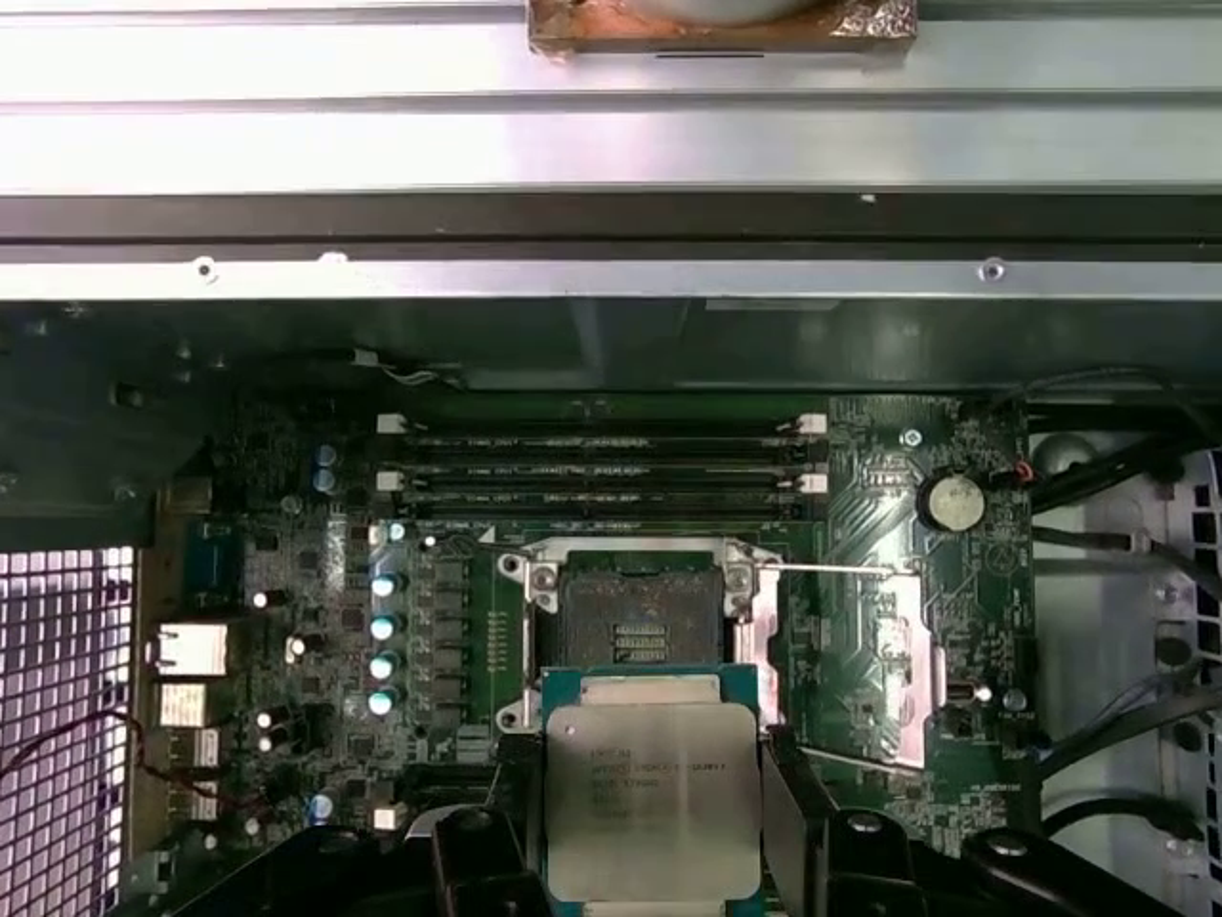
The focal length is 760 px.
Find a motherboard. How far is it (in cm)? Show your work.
Location: (409, 553)
Opposite edges: (176, 620), (1031, 618)
Size in the image = sqrt((1031 - 176)^2 + (620 - 618)^2) = 855 px
Physical size ≈ 29.9 cm
Depth = focal length * physical size / size in the image = 760 * 29.9 / 855 = 26.6 cm
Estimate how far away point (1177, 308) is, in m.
0.138
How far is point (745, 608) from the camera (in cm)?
26.9
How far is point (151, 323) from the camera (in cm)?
18.7
